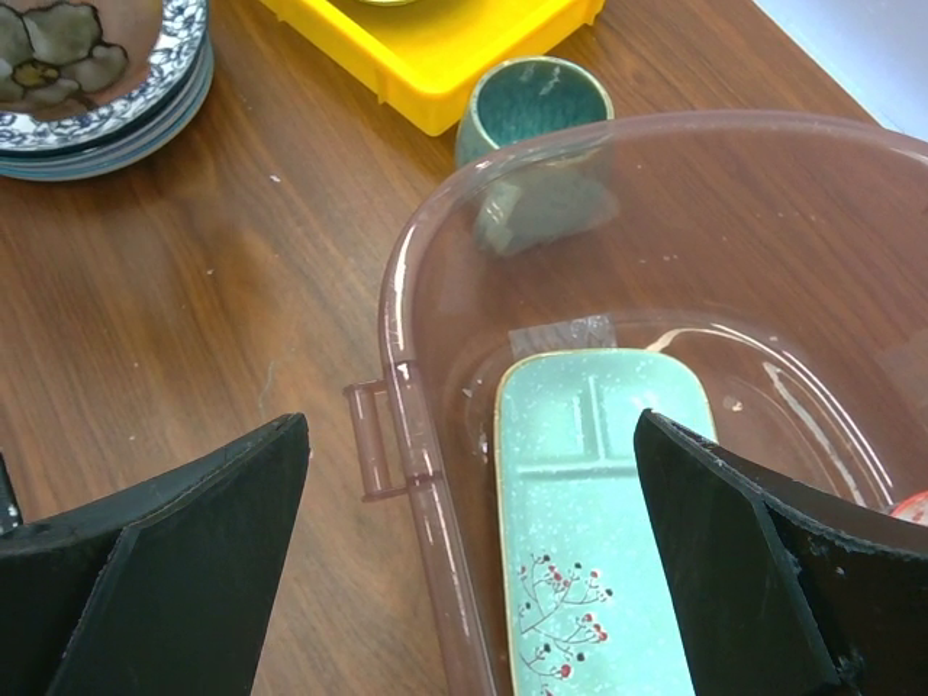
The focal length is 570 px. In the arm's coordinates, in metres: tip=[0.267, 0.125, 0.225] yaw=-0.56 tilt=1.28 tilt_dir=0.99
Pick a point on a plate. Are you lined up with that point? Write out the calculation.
Plate: pixel (23, 137)
Where the gripper would land, going straight down: (451, 523)
Gap right in the picture ≈ -0.296 m
Gap up in the picture ≈ 0.246 m
Picture right, in the arm's axes = (cos(yaw), sin(yaw)) = (cos(-0.56), sin(-0.56)) = (0.847, -0.531)
Picture up, in the arm's axes = (-sin(yaw), cos(yaw)) = (0.531, 0.847)
Move = gap right × picture right + gap up × picture up = -0.296 × (0.847, -0.531) + 0.246 × (0.531, 0.847) = (-0.120, 0.366) m
New position = tip + move = (0.267, 0.125) + (-0.120, 0.366) = (0.147, 0.491) m
Length of the move = √((-0.120)² + 0.366²) = 0.385 m
Lined up (within 0.02 m)? 0.385 ≥ 0.02, so no
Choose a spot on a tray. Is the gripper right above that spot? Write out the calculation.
Tray: pixel (421, 54)
Where the gripper would land, going straight down: (451, 523)
Gap right in the picture ≈ -0.033 m
Gap up in the picture ≈ 0.380 m
Picture right, in the arm's axes = (cos(yaw), sin(yaw)) = (cos(-0.56), sin(-0.56)) = (0.847, -0.531)
Picture up, in the arm's axes = (-sin(yaw), cos(yaw)) = (0.531, 0.847)
Move = gap right × picture right + gap up × picture up = -0.033 × (0.847, -0.531) + 0.380 × (0.531, 0.847) = (0.174, 0.339) m
New position = tip + move = (0.267, 0.125) + (0.174, 0.339) = (0.441, 0.464) m
Length of the move = √(0.174² + 0.339²) = 0.381 m
Lined up (within 0.02 m)? 0.381 ≥ 0.02, so no
